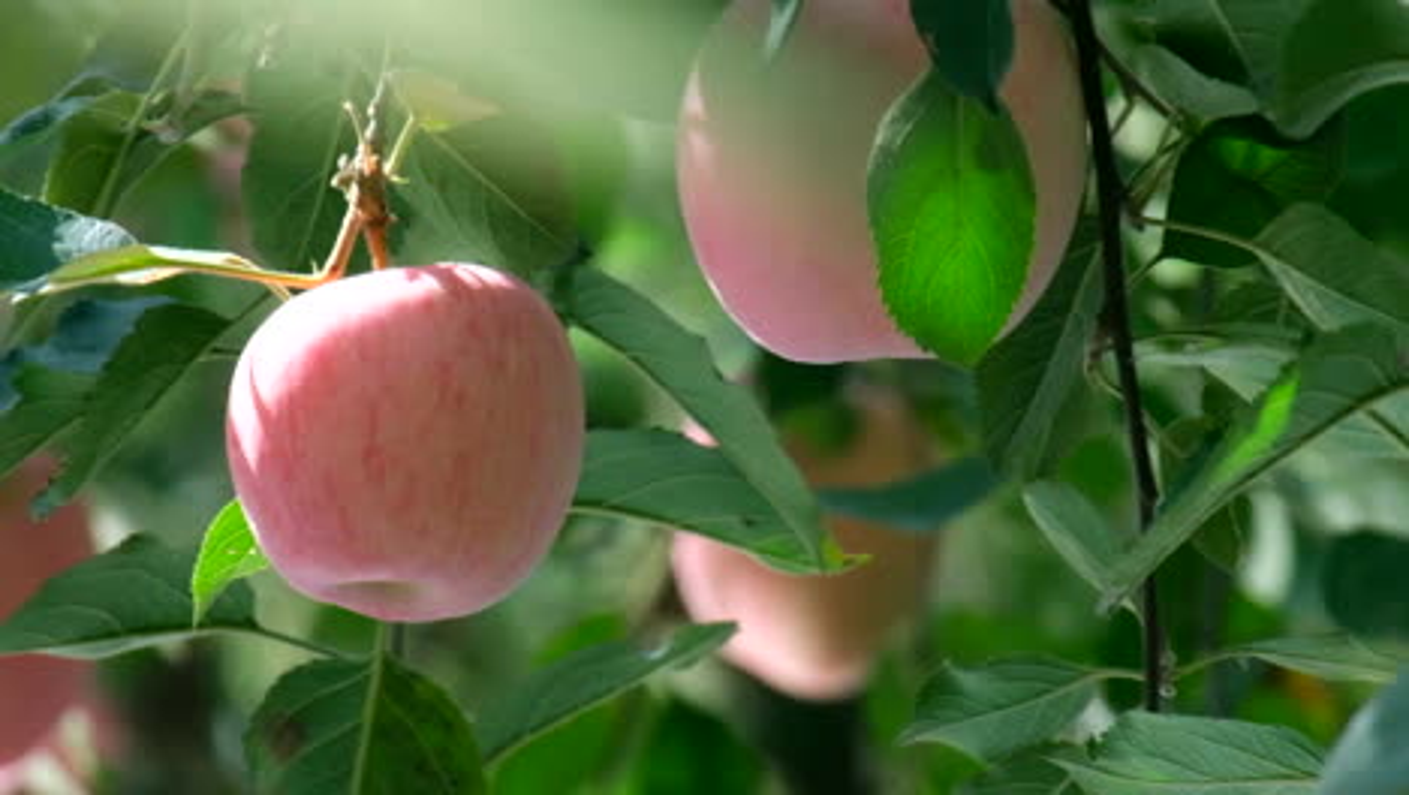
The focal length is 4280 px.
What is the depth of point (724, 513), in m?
1.020
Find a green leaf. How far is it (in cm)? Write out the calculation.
Pixel: (702, 402)
Opposite edges: (579, 269), (841, 561)
Apparent size = sqrt((841 - 579)^2 + (561 - 269)^2) = 392 px
Real size: about 8.6 cm
Depth = focal length * real size / apparent size = 4280 * 8.6 / 392 = 93.9 cm
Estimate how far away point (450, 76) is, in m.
0.956
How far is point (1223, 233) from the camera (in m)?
0.978
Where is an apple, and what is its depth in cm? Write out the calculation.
Pixel: (407, 438)
Opposite edges: (278, 570), (543, 302)
Apparent size = sqrt((543 - 278)^2 + (570 - 302)^2) = 377 px
Real size: about 7.9 cm
Depth = focal length * real size / apparent size = 4280 * 7.9 / 377 = 89.7 cm
